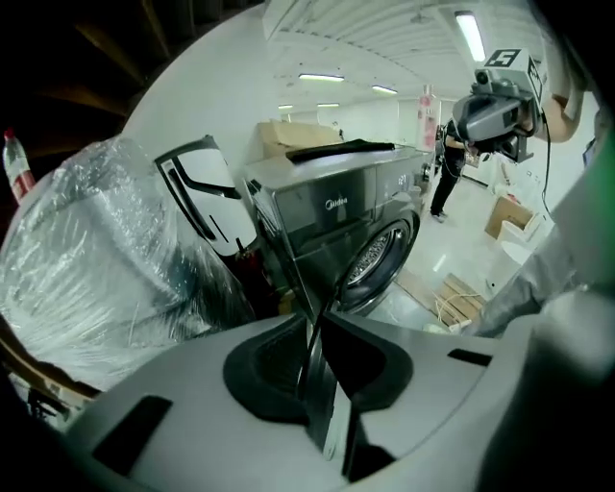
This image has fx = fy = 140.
- Tell me the distance from the viewpoint to the surface at (220,213). Use centimetres. No need to be exact.
- ~87 cm
- The surface at (370,171) — depth in centimetres? No need to be exact.
- ~25 cm
- What distance is the surface at (205,129) from the camera at in centimetres? No need to be exact.
- ~88 cm
- Estimate the depth separation of the surface at (326,293) relative to the surface at (381,163). Use centimetres. No need to be exact.
- ~15 cm
